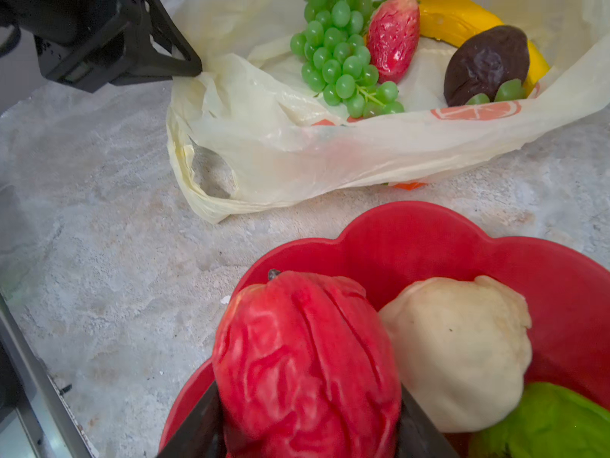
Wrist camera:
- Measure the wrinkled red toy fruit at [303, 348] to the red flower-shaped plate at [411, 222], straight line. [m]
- 0.12 m
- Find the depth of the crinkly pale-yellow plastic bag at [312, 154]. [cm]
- 16 cm
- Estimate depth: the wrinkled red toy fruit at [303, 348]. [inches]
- 3 in
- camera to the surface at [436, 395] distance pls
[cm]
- 11 cm
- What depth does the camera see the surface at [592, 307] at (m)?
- 0.13 m
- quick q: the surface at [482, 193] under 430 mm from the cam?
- yes
